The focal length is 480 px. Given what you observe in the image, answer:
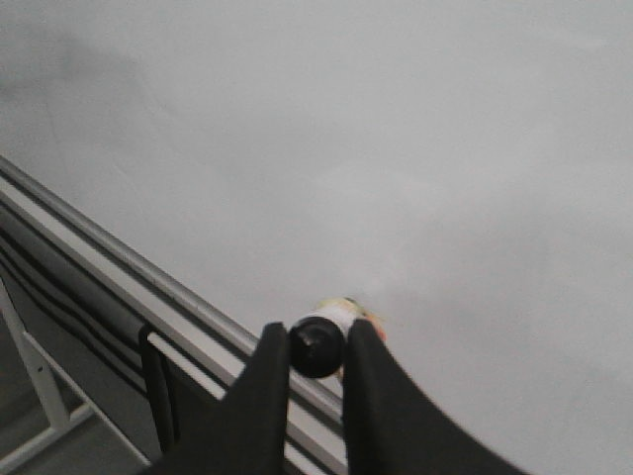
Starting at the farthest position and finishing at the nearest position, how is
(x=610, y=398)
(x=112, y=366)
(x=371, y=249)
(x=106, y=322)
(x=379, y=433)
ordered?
1. (x=112, y=366)
2. (x=106, y=322)
3. (x=371, y=249)
4. (x=610, y=398)
5. (x=379, y=433)

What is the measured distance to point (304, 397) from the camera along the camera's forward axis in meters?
0.33

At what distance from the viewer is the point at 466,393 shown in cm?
23.1

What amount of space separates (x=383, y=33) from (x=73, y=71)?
0.26 metres

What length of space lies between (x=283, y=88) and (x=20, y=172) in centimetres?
39.8

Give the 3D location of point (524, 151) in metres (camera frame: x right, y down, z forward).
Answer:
(0.071, -0.026, 0.170)

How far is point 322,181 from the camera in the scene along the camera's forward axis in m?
0.23

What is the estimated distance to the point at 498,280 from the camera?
19.6 cm

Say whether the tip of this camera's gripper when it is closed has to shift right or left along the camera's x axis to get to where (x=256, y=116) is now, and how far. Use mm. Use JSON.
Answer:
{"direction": "left", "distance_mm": 33}

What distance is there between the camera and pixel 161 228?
1.158 ft

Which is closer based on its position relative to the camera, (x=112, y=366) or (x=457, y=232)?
(x=457, y=232)

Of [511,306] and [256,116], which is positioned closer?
[511,306]

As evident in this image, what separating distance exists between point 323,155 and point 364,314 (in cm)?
8.1

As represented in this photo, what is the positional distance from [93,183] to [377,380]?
0.37m

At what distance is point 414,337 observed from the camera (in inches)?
9.33

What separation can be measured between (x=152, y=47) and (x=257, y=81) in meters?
0.08

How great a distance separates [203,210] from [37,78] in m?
0.20

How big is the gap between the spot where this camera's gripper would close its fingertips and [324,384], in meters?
0.20

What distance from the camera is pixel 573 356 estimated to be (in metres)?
0.19

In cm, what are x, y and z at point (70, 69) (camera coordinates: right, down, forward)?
(-17.7, -11.1, 34.6)

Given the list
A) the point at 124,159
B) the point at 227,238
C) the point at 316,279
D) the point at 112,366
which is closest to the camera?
the point at 316,279

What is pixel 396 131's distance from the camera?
0.20 metres

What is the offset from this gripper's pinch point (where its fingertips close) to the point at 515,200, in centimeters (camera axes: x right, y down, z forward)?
(7.1, -4.2, 6.2)

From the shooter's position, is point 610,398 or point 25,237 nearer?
point 610,398

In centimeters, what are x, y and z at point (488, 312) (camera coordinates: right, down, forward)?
(7.0, 3.6, 20.5)

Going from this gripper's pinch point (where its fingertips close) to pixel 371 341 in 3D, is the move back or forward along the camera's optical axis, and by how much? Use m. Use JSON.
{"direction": "back", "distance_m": 0.018}

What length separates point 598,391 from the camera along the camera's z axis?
18.9 centimetres
